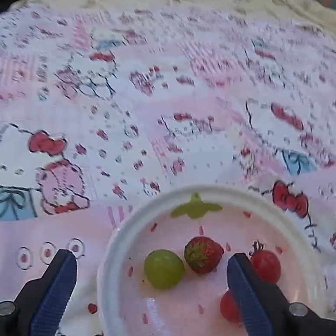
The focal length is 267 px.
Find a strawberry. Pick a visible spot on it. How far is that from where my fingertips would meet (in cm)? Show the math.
Where the fingertips would meet: pixel (150, 256), depth: about 13.1 cm
Strawberry: pixel (202, 254), depth: about 20.6 cm
Forward = object depth - fingertip depth = 20.6 - 13.1 = 7.5 cm
Right of the fingertips: about 4.1 cm
Down from the fingertips: about 1.9 cm
Total distance = sqrt(forward^2 + right^2 + down^2) = sqrt(7.5^2 + 4.1^2 + 1.9^2) = 8.8 cm
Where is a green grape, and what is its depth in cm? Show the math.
Pixel: (163, 269)
Edges: (149, 282), (177, 255)
Size in the image = sqrt((177 - 149)^2 + (282 - 255)^2) = 39 px
True size: about 3.1 cm
Depth = focal length * true size / size in the image = 267 * 3.1 / 39 = 21.2 cm
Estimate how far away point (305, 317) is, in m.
0.067
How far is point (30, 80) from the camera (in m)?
0.323
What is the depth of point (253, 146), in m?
0.289
